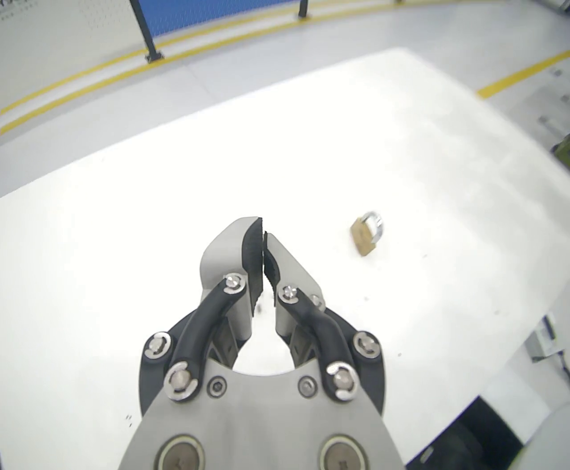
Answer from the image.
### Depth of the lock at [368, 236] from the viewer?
26.3 centimetres.

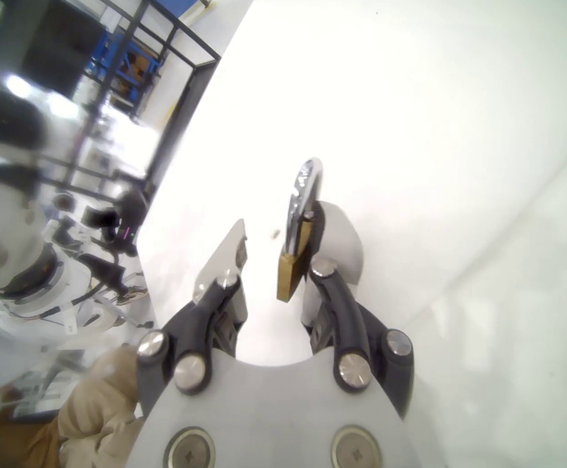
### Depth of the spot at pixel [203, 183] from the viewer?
30.5 centimetres.

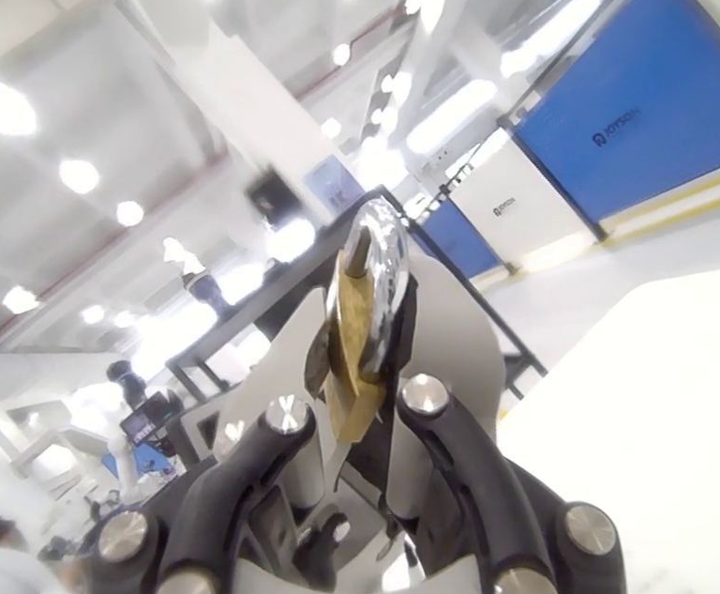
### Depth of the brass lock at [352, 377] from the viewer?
11.1 centimetres.

